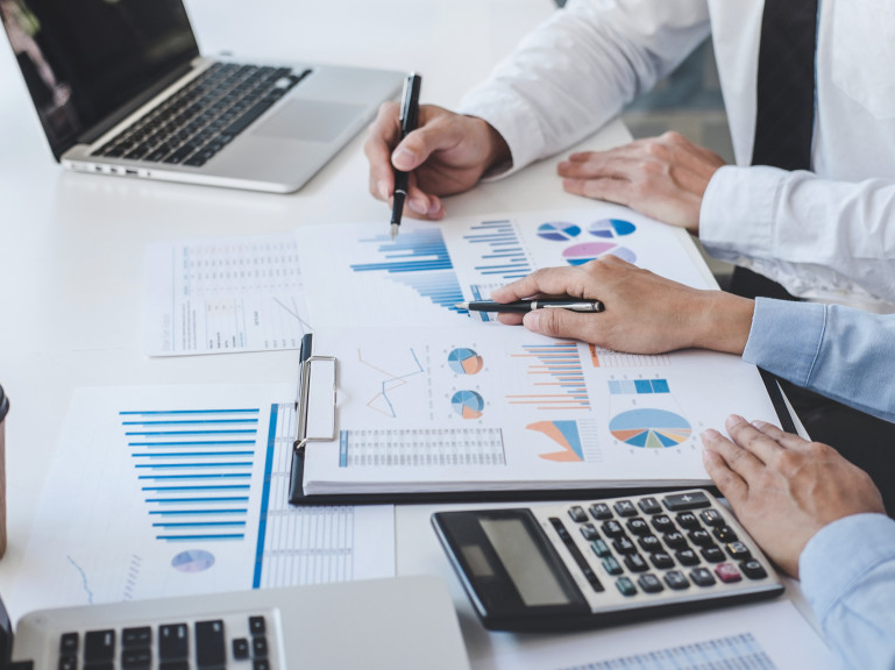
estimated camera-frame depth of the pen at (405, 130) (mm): 1264
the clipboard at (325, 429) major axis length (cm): 31.0
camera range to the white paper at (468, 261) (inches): 46.0
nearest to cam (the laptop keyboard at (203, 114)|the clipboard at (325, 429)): clipboard
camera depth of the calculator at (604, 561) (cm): 88.5
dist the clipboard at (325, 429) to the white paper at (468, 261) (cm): 24.0
